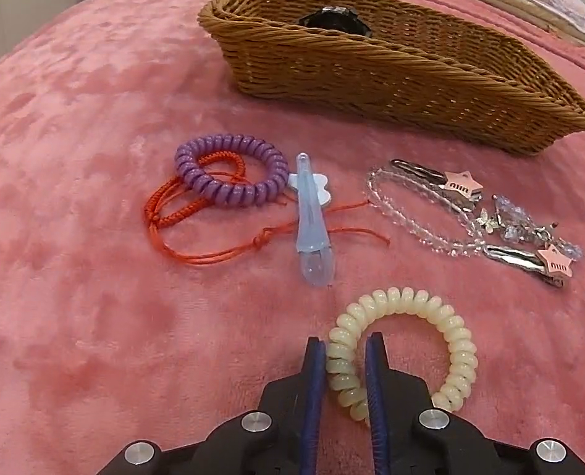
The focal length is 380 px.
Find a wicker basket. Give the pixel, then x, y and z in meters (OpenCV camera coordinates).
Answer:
(409, 84), at (0.068, -0.094, 0.209)

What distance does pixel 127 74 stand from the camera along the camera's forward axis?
0.822ft

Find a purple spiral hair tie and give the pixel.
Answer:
[231,171]

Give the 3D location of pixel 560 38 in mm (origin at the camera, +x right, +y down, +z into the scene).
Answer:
(957, -769, 1009)

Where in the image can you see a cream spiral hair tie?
(427, 315)

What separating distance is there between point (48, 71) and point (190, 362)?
0.291 m

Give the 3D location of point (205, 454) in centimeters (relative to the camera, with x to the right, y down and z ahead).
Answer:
(-1.9, 4.3, 6.6)

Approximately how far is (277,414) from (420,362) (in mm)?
66

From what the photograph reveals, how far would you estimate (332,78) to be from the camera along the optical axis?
0.218 m

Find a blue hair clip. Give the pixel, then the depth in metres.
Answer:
[310,230], 0.154 metres

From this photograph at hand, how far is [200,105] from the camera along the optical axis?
0.735 ft

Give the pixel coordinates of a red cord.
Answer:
(199,230)

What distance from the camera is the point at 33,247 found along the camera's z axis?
0.447ft

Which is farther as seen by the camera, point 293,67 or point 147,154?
point 293,67

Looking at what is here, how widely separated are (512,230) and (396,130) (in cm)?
10.2

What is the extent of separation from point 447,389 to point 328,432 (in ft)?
0.145

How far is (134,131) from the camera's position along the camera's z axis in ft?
0.650

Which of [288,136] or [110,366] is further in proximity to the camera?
[288,136]

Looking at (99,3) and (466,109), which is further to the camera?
(99,3)

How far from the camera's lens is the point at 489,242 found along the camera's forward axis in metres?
0.178

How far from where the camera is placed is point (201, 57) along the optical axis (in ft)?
0.926

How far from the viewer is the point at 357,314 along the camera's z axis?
13.2 centimetres
